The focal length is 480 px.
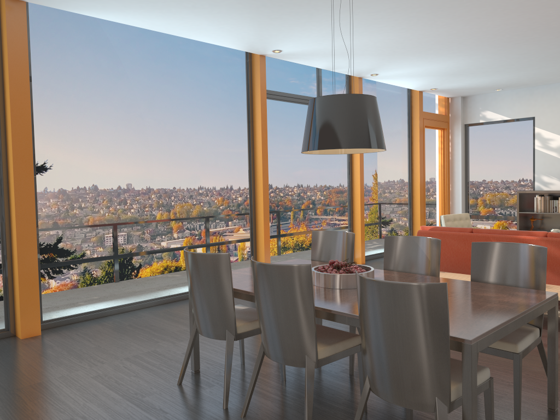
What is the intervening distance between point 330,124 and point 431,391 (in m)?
1.63

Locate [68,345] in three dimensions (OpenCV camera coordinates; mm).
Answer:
(-1880, 1246, 4313)

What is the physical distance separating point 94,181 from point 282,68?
3.31 meters

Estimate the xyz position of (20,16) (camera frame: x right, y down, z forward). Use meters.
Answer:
(-2.40, -1.75, 4.49)

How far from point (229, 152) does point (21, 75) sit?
2.67m

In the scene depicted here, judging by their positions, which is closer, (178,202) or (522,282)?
(522,282)

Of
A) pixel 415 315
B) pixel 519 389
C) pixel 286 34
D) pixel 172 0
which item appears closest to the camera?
pixel 415 315

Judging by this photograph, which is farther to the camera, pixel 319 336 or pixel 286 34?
pixel 286 34

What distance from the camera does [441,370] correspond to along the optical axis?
6.80ft

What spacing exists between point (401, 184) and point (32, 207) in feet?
22.2

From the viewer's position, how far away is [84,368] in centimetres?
377

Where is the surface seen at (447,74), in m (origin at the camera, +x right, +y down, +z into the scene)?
(2.79, -2.18, 8.06)

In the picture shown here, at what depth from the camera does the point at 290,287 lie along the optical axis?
8.50 ft

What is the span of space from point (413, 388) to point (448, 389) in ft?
0.47

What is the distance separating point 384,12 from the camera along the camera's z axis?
5.04 metres

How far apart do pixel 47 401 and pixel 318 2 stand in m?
4.07

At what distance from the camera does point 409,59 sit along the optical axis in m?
7.02

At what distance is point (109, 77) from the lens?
5.30m

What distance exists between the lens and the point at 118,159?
5.38 metres

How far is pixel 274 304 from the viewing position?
265 centimetres

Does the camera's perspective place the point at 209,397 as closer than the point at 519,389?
No

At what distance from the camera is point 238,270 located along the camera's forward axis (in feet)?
12.7

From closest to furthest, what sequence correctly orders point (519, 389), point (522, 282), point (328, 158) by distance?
point (519, 389) → point (522, 282) → point (328, 158)
